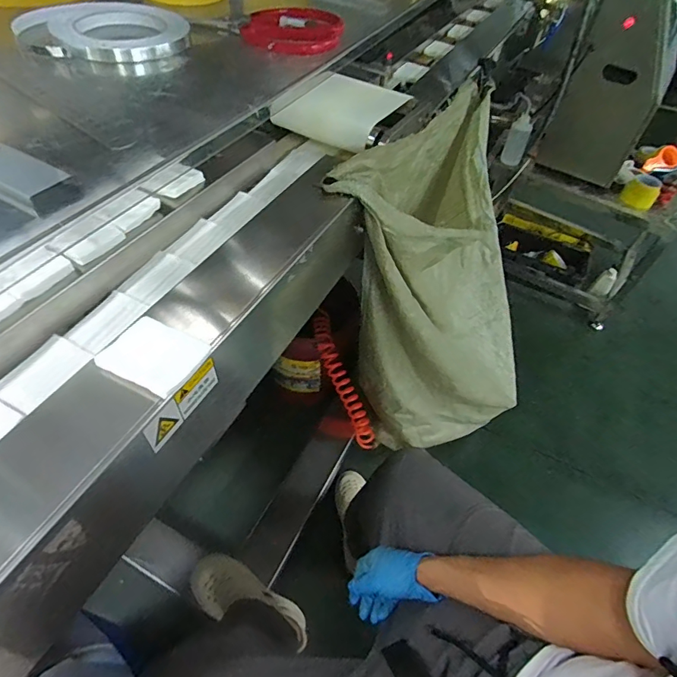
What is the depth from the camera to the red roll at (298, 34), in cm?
45.1
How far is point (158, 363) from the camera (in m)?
0.453
